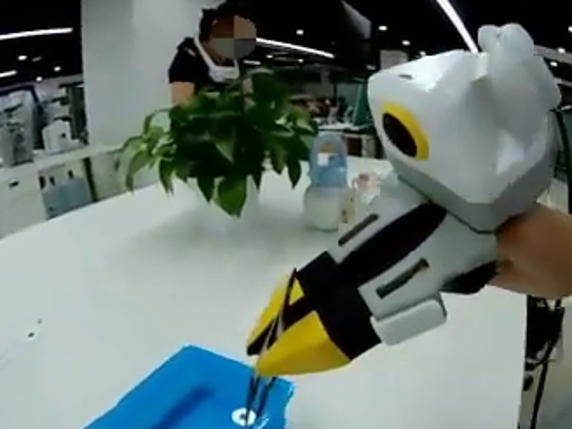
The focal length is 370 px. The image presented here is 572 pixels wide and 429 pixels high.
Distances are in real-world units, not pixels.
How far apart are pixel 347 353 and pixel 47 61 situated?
592.4cm

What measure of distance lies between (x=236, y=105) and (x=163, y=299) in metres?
0.38

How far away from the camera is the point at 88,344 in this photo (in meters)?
0.40

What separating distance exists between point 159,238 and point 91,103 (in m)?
2.96

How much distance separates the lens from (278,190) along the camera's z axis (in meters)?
1.09

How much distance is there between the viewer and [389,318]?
15.0cm

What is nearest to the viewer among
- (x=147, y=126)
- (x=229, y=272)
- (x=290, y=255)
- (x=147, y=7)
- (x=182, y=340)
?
(x=182, y=340)

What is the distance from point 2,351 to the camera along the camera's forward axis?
36.9 cm

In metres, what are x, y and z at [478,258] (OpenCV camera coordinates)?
(0.082, 0.016, 0.140)

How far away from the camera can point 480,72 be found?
12.5cm

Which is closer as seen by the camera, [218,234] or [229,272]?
[229,272]

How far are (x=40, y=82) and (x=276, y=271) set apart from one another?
5414 millimetres

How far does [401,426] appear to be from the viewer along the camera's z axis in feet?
0.97

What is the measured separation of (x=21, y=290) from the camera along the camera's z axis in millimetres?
531

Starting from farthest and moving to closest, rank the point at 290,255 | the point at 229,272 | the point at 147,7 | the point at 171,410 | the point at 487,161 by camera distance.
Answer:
the point at 147,7, the point at 290,255, the point at 229,272, the point at 171,410, the point at 487,161

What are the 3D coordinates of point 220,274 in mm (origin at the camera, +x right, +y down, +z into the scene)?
(-107, 98, 591)

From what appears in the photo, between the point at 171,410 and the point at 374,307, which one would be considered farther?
the point at 171,410

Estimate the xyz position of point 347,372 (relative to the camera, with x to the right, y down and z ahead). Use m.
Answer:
(0.071, 0.171, 0.373)

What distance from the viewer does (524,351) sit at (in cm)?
39.4

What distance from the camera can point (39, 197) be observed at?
2108 mm

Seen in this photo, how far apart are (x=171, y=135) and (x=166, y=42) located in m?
2.63

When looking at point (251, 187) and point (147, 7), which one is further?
point (147, 7)

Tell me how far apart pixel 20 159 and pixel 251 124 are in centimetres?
271.1
